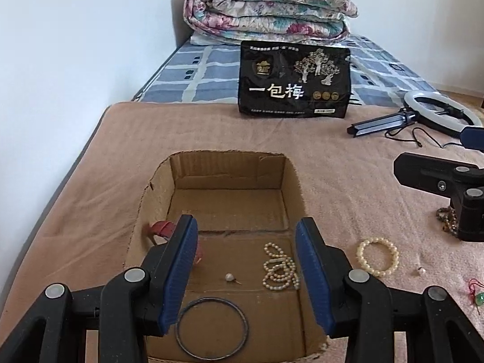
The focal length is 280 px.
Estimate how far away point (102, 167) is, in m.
0.42
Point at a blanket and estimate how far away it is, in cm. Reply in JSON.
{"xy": [259, 5], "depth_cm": 102.1}
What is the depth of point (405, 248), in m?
0.30
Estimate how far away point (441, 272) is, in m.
0.26
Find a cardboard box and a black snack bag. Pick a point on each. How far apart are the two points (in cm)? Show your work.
Cardboard box: at (244, 198), depth ~ 37.2 cm
Black snack bag: at (284, 80), depth ~ 53.3 cm
Offset across the image ~ 22.2 cm
Depth offset = 53.3 - 37.2 = 16.1 cm
Straight-line distance = sqrt(offset across the image**2 + depth offset**2) = sqrt(22.2**2 + 16.1**2) = 27.4 cm
